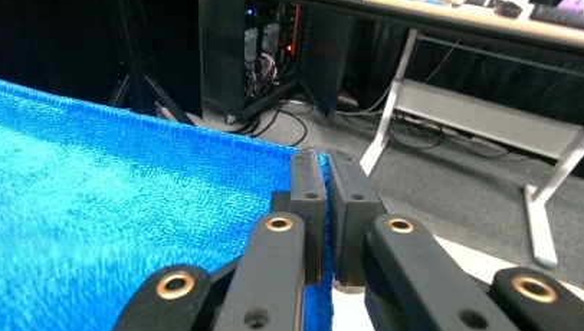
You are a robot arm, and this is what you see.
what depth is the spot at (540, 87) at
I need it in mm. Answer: approximately 1456 mm
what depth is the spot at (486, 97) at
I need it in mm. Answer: approximately 1586 mm
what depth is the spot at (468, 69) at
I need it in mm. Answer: approximately 1561 mm
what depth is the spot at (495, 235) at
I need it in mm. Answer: approximately 1216 mm
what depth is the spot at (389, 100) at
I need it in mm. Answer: approximately 1422 mm
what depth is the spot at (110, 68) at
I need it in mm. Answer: approximately 1311 mm
